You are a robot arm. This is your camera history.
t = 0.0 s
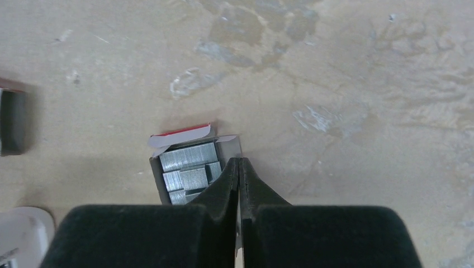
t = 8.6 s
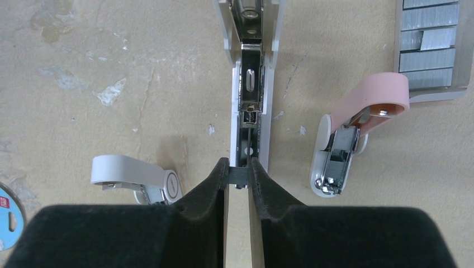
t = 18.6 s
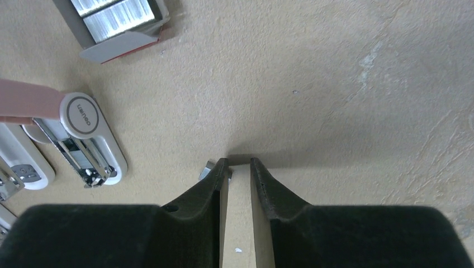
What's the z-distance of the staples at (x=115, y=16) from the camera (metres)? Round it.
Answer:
0.11
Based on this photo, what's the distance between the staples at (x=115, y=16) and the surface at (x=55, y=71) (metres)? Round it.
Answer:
0.06
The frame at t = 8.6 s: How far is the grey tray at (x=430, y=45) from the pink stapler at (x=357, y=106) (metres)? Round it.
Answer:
0.09
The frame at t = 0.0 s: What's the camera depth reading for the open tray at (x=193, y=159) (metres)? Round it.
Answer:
0.14
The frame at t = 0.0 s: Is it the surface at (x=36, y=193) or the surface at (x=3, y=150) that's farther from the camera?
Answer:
surface at (x=36, y=193)
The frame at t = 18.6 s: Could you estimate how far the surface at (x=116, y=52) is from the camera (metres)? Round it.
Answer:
0.11
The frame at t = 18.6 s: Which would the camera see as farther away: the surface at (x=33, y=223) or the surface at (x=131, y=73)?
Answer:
surface at (x=131, y=73)
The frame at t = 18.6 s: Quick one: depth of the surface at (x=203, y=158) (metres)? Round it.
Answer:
0.16
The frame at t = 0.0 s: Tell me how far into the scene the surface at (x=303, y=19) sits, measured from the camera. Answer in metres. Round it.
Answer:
0.13
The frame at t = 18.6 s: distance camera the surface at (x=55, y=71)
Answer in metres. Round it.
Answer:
0.14
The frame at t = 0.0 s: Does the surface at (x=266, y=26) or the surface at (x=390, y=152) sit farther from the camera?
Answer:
surface at (x=390, y=152)
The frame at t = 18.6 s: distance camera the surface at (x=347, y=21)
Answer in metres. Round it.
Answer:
0.11
